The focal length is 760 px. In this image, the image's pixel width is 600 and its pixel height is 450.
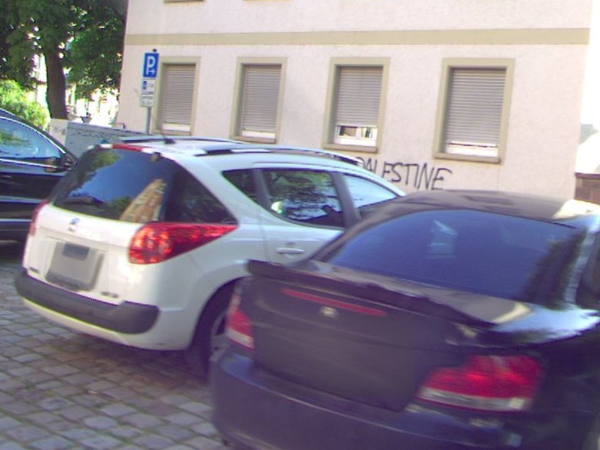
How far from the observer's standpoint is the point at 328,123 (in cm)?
1550

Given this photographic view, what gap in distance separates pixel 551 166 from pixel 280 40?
6.86 meters

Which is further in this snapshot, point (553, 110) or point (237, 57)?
point (237, 57)

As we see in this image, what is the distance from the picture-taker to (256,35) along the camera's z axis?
1690 cm

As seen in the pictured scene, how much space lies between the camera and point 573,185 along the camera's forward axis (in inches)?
467

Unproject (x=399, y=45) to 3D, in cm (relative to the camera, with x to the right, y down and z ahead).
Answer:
(190, -330, 1432)

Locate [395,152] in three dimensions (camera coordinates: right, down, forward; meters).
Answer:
(1.83, -1.33, 14.35)

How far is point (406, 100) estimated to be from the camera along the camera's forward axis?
14218 mm

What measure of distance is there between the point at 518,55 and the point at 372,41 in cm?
326

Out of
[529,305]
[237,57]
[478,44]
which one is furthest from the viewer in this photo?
[237,57]

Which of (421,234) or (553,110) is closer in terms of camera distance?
(421,234)

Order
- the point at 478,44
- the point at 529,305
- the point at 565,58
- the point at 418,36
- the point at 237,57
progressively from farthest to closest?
the point at 237,57, the point at 418,36, the point at 478,44, the point at 565,58, the point at 529,305

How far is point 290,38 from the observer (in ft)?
53.3

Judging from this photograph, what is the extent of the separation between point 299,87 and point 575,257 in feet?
43.6

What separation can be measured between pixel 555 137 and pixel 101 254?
909 cm

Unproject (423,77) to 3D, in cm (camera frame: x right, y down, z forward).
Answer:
(230, -264, 1392)

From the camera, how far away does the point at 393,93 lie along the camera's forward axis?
14400 millimetres

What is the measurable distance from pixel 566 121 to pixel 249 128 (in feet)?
25.0

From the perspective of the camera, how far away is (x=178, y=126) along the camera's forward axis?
18970 millimetres

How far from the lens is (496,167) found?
12.8 meters

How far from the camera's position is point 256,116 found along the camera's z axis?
17122 mm

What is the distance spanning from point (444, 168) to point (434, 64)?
189 centimetres
